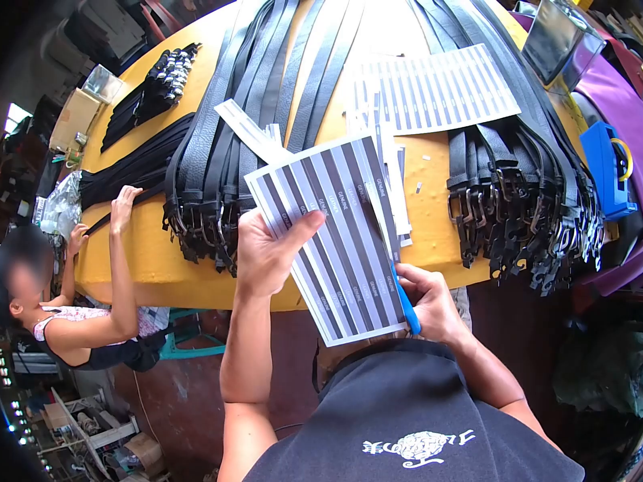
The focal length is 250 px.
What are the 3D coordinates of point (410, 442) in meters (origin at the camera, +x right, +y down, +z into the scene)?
(0.095, 0.233, 0.201)

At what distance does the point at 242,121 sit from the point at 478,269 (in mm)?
530

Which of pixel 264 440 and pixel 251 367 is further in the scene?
pixel 251 367

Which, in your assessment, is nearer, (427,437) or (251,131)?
(427,437)

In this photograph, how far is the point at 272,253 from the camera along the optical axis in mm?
219

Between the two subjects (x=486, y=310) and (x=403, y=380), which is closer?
(x=403, y=380)

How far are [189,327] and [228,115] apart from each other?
143.5 cm

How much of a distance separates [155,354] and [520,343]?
188.8cm

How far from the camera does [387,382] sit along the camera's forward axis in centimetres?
35.1

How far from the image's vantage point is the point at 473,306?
105.5 centimetres

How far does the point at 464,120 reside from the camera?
13.71 inches

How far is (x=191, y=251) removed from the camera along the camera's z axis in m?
0.466

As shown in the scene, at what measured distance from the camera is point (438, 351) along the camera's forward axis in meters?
0.402

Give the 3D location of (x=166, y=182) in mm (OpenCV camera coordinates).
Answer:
(-312, -117, 416)

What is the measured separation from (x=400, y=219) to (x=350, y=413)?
1.008 feet

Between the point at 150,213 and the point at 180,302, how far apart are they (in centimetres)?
25.4

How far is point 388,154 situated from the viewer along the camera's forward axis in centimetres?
40.4

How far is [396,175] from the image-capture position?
1.294 feet

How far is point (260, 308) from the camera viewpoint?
258 millimetres

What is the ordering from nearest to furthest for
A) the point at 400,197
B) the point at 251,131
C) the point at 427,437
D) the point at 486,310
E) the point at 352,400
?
the point at 427,437
the point at 352,400
the point at 400,197
the point at 251,131
the point at 486,310

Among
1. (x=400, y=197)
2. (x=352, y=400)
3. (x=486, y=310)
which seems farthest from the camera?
(x=486, y=310)

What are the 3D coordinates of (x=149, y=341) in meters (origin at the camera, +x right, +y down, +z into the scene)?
(-0.644, 0.357, 0.691)

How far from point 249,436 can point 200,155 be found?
0.473 meters
